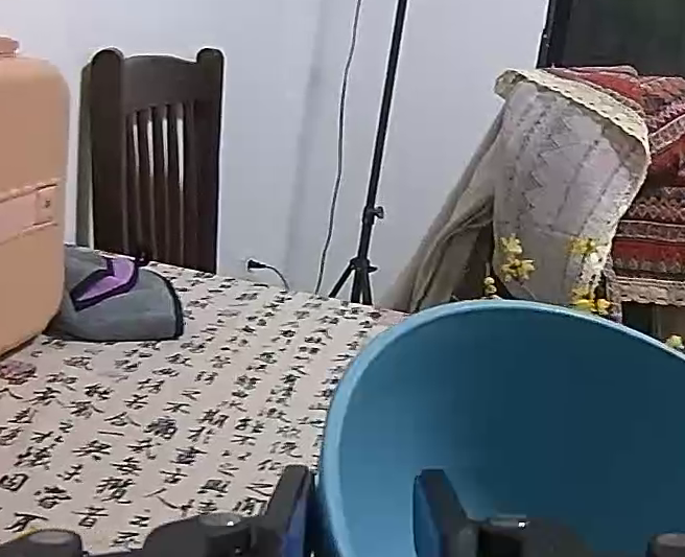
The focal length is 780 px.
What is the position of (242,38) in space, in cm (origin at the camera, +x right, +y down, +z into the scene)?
(-20.3, -48.5, 152.2)

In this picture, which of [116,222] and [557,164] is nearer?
[116,222]

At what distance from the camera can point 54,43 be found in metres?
0.89

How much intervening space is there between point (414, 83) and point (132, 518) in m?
1.70

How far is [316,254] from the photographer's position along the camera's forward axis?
2.13 meters

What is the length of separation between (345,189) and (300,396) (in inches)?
56.43

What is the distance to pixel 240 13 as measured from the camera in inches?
58.35

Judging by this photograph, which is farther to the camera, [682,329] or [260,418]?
[682,329]

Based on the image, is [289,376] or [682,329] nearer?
[289,376]

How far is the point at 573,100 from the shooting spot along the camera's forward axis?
1.27 meters

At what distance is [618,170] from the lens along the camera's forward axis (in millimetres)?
1168

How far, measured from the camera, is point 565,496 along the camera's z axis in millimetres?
221

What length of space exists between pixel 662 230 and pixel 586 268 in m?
0.21

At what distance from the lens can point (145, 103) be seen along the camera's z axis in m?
1.13

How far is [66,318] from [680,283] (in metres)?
0.99

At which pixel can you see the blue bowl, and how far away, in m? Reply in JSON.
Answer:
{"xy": [544, 435], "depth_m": 0.221}

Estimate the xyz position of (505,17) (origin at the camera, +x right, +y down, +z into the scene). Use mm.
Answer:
(424, -687, 1944)

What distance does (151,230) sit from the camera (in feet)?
3.92
